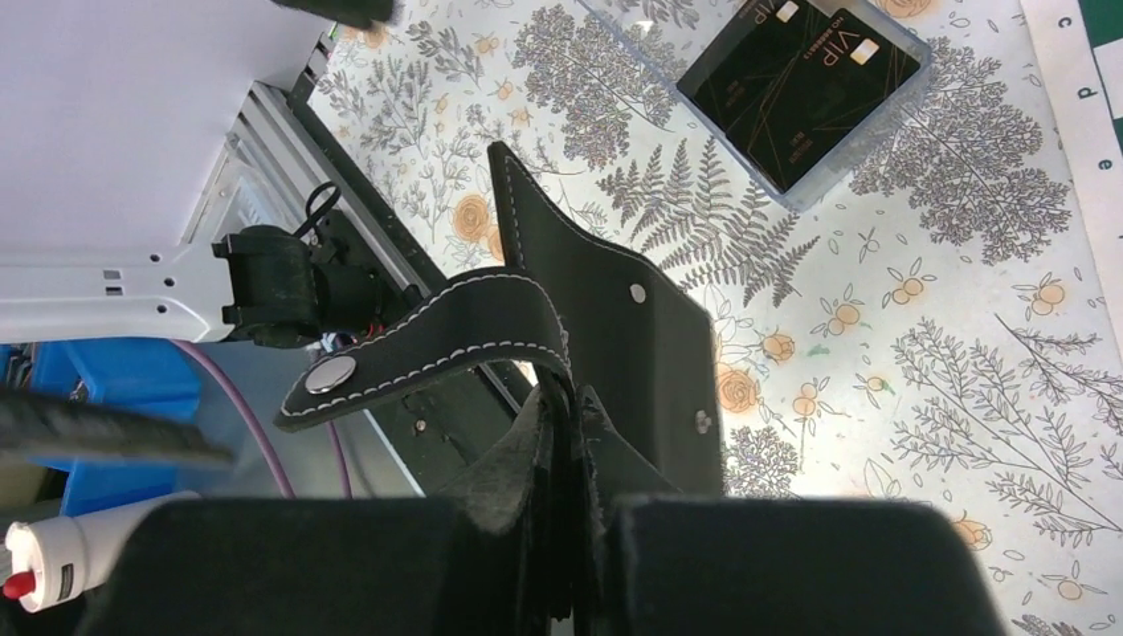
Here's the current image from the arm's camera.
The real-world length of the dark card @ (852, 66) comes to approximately 3.7 inches.
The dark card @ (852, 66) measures 2.0 inches across.
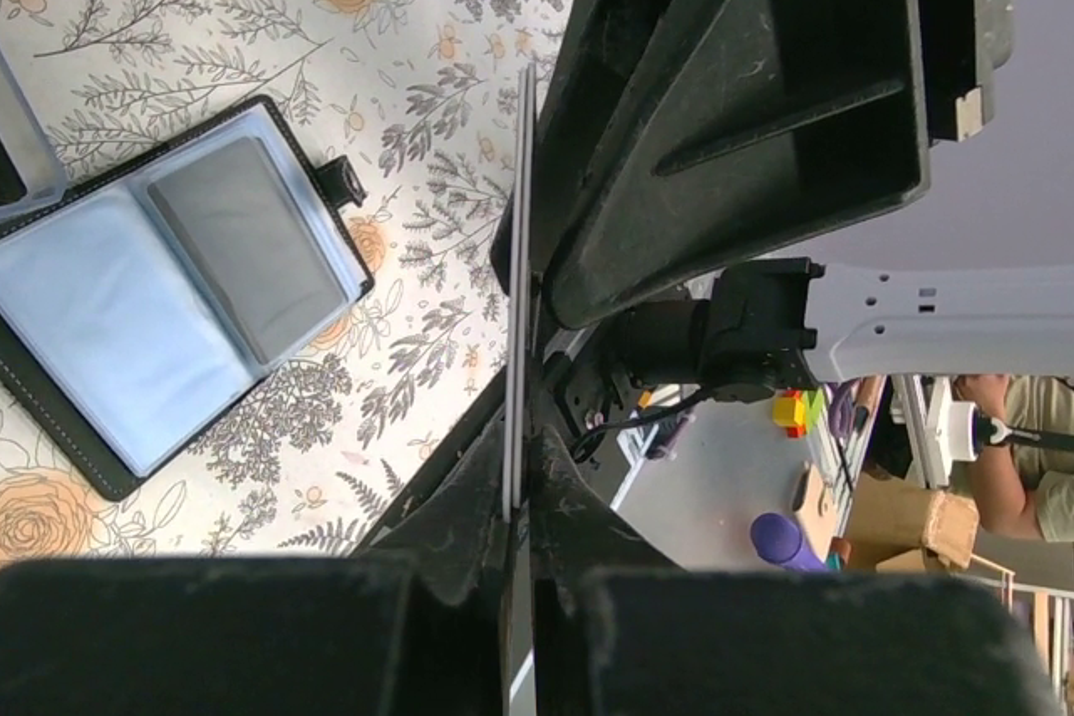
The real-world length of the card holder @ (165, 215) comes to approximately 6.2 inches.
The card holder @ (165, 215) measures 3.9 inches across.
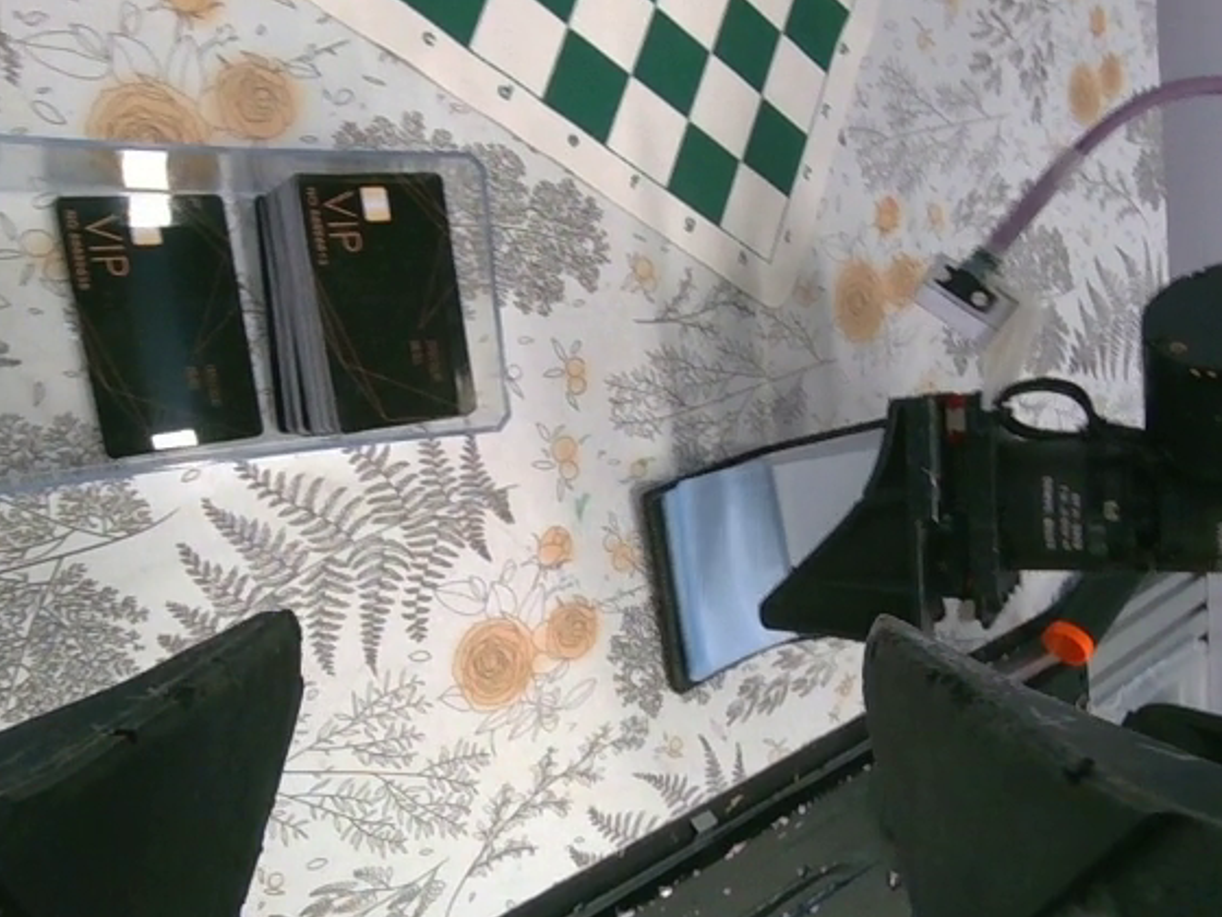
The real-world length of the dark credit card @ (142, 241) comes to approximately 3.3 inches.
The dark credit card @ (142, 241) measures 2.0 inches across.
